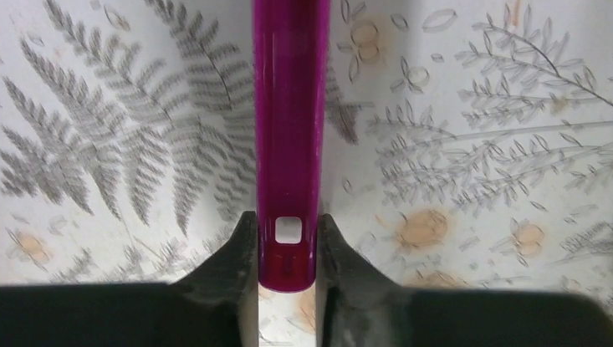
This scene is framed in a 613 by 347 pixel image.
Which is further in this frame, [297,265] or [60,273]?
[60,273]

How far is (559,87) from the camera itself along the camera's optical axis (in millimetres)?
130

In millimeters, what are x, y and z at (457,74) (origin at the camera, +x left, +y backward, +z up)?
(-53, -129, 35)

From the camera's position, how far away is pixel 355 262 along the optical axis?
0.092 metres

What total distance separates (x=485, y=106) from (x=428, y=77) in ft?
0.079

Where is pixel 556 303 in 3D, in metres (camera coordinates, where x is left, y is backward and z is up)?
(-0.023, -0.034, -0.012)

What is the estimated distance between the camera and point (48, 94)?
135 mm

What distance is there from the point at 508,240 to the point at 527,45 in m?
0.080

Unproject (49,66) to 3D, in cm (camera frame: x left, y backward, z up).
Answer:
(9.6, -13.1, 4.0)

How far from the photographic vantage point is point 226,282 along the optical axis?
0.258 feet

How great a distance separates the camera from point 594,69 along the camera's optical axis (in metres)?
0.127

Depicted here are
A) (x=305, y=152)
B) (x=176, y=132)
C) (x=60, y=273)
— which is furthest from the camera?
(x=60, y=273)

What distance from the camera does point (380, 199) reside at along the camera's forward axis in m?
0.151

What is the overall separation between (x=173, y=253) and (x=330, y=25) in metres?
0.120

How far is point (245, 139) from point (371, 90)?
0.167ft

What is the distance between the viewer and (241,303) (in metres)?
0.080

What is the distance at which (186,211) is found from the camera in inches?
6.14

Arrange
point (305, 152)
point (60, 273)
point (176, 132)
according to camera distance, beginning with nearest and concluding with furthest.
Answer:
point (305, 152) → point (176, 132) → point (60, 273)

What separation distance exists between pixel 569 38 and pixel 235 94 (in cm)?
11.5

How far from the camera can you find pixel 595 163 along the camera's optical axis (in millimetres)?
141

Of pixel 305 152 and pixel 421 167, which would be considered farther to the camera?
pixel 421 167

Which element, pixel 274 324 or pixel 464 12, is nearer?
pixel 464 12

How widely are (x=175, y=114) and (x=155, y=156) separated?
21 millimetres
